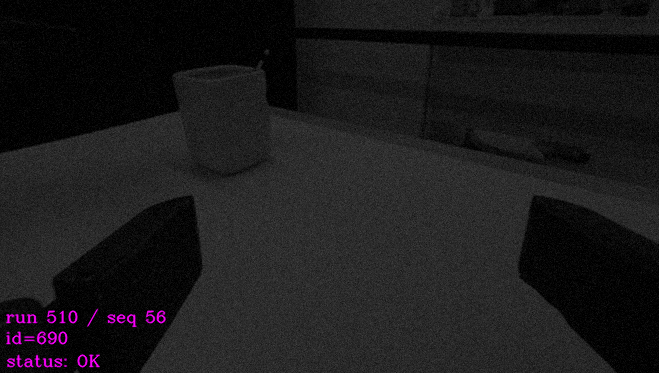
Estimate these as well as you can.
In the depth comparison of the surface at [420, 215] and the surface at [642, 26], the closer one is the surface at [420, 215].
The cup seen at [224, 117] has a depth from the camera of 35.8 centimeters.
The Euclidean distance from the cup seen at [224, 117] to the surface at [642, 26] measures 124.3 centimeters.
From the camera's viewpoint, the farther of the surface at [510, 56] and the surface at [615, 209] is the surface at [510, 56].
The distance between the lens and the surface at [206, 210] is 32.8 centimeters.
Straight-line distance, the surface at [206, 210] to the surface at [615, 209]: 38.9 centimeters.
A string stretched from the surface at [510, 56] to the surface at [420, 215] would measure 119.7 centimeters.
